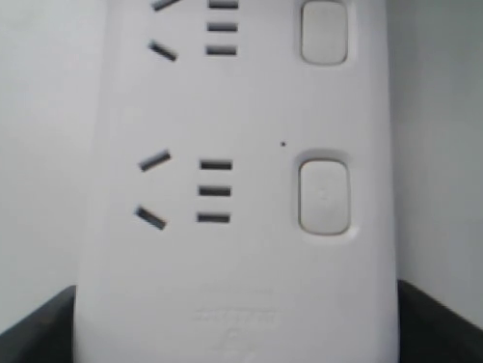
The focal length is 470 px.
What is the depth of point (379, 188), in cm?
10.5
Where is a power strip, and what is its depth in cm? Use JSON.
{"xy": [234, 279], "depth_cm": 9.8}
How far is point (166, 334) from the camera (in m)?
0.096
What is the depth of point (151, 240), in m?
0.101
